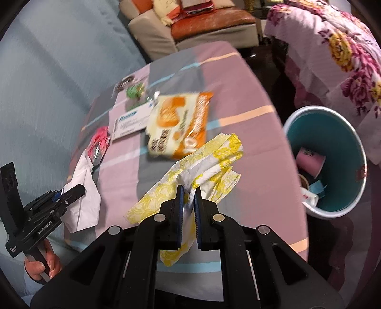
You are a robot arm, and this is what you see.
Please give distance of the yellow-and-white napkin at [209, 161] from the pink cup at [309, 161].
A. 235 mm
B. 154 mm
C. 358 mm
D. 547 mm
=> C
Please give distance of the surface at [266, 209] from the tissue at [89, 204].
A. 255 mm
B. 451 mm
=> A
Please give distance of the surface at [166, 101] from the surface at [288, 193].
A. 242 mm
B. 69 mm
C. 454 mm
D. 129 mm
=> A
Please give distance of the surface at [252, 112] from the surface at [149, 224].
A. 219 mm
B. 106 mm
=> A
